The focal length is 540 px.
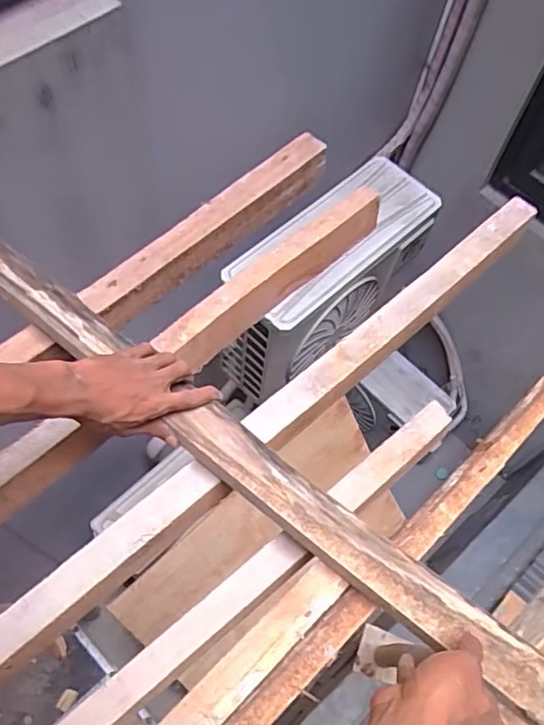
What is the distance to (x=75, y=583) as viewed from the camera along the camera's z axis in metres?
0.466

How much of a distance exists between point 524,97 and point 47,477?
189.6 cm

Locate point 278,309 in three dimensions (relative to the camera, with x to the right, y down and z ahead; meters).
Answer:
(0.012, -0.101, 1.381)

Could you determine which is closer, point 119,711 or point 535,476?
point 119,711

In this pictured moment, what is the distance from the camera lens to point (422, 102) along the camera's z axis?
6.586 ft

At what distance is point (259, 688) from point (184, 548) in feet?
4.543

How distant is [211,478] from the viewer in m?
0.536

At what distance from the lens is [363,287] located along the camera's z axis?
1.545 m

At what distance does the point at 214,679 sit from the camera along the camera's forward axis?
1.377 feet

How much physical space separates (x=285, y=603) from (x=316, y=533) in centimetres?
7.2

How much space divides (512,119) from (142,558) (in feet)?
6.315

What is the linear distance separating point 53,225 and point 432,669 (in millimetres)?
1208

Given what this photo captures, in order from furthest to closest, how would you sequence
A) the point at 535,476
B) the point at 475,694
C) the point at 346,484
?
the point at 535,476
the point at 346,484
the point at 475,694

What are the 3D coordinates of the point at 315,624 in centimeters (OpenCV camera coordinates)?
(3.9, 24.4, 45.3)

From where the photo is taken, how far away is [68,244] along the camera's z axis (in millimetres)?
1325

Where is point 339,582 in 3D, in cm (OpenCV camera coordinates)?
(6.3, 21.3, 47.8)

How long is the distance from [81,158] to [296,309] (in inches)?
22.03

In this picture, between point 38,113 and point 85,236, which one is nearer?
point 38,113

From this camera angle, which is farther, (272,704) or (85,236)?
(85,236)

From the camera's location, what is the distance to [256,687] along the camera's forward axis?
1.375 ft

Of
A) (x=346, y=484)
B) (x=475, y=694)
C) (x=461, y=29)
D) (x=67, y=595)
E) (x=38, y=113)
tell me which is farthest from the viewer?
(x=461, y=29)

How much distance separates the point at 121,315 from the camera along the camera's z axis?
26.87 inches

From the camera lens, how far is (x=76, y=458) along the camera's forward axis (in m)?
0.586
